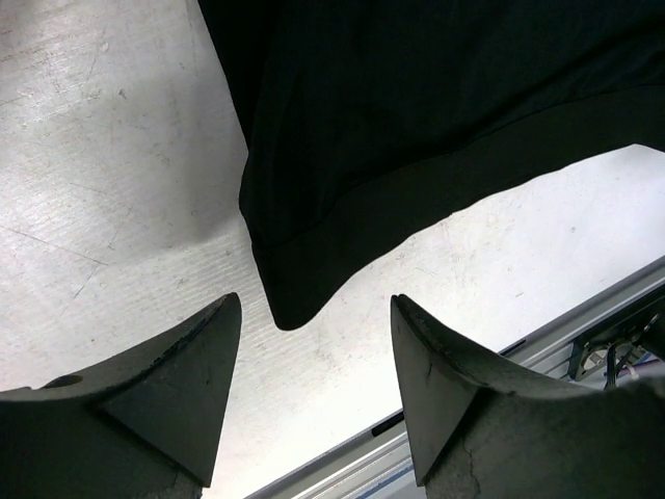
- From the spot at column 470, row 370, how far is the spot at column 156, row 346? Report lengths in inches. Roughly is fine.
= 3
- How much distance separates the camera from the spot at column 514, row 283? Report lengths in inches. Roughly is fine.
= 11
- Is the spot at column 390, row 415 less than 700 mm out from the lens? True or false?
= true
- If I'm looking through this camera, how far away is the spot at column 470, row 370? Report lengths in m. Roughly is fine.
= 0.08
